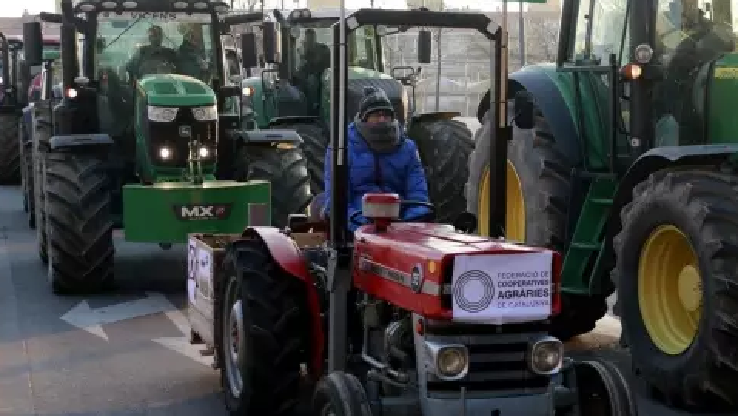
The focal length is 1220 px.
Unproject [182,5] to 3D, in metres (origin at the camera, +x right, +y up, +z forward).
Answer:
(-1.93, 2.10, 12.72)

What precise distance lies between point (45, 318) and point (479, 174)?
384 centimetres

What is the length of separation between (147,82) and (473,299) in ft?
24.3

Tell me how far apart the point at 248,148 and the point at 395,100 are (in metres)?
2.90

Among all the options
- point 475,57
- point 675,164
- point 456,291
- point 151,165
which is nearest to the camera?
point 456,291

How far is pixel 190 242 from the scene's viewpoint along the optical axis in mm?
8374

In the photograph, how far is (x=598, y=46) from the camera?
28.1 ft

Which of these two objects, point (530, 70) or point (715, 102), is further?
point (530, 70)

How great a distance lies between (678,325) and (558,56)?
2516mm

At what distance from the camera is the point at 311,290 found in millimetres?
6520

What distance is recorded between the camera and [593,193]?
8441 mm

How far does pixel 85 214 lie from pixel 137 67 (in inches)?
92.1

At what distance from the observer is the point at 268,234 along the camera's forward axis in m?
6.90

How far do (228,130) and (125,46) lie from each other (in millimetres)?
1439

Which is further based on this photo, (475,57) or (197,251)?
(475,57)

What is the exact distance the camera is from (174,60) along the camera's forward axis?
12.8 m

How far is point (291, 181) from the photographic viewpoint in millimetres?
11875

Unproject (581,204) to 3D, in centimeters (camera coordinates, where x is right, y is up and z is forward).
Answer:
(149, 3, 851)

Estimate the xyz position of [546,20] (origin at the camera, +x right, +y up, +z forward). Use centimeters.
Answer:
(843, 891, 5746)

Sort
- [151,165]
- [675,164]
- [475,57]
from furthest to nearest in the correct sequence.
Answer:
[475,57] > [151,165] > [675,164]

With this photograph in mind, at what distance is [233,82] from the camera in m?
13.5

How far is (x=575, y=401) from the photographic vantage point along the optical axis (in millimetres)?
5513

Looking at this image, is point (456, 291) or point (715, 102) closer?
point (456, 291)
